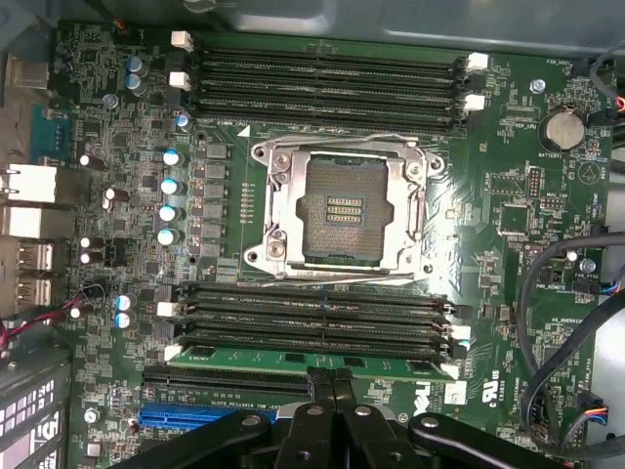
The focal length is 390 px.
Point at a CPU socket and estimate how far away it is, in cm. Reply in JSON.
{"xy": [346, 200], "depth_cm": 20.5}
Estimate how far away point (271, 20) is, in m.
0.200
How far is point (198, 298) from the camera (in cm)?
20.7
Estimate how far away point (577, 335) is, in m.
0.190
